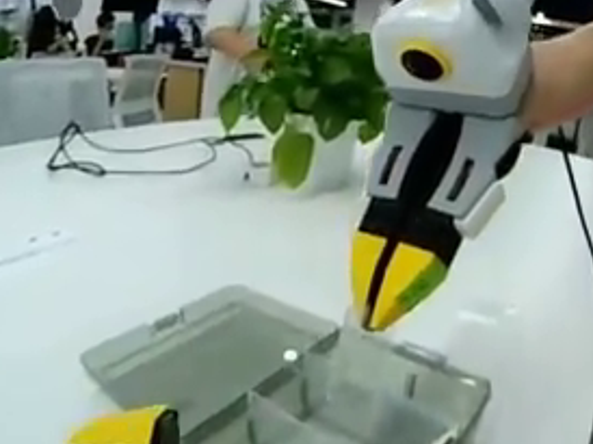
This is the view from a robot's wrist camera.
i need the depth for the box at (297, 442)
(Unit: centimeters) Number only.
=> 23.3
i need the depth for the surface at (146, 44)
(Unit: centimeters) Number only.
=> 371.2
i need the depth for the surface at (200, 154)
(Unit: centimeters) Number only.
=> 94.9
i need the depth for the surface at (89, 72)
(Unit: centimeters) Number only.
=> 113.1
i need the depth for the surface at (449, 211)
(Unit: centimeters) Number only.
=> 21.5
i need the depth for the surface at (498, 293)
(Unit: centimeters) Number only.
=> 46.7
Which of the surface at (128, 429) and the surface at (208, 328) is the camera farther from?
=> surface at (208, 328)
